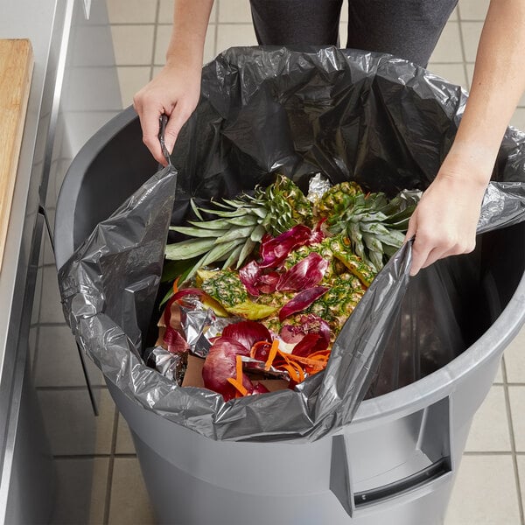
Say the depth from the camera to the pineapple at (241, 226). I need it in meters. The z-distance from the camera to the pineapple at (241, 226) is 1.77 m.
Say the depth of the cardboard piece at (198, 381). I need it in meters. The z-distance from the camera to the cardboard piece at (198, 381) is 1.57 m.
